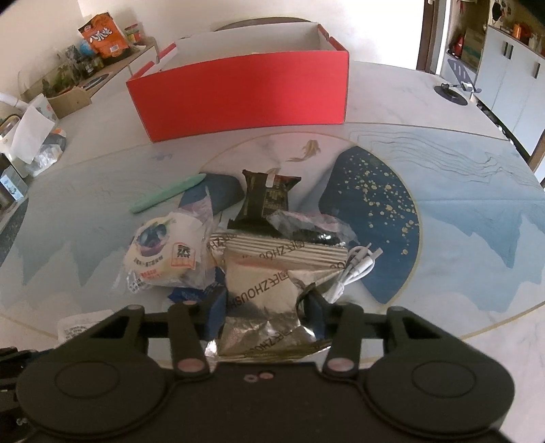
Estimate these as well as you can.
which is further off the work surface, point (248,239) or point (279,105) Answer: Point (248,239) is higher.
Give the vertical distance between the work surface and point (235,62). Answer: It's 10.0 cm up.
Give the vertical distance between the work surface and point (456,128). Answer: It's 0.0 cm up.
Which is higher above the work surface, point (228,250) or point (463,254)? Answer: Point (228,250) is higher.
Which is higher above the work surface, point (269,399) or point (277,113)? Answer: Point (269,399) is higher.
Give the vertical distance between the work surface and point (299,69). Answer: Its height is 8.4 cm.
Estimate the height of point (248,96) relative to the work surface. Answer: Its height is 5.0 cm.
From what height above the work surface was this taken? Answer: It's 18.7 cm up.
